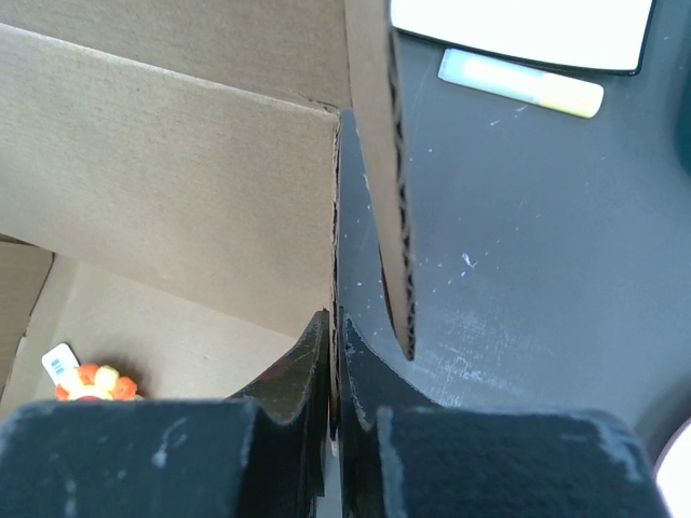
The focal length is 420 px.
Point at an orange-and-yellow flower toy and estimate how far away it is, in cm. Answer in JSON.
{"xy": [90, 382], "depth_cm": 30.3}
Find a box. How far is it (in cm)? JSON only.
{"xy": [168, 126], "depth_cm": 12.7}
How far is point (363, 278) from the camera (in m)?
0.318
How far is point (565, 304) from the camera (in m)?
0.305
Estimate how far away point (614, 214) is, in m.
0.306
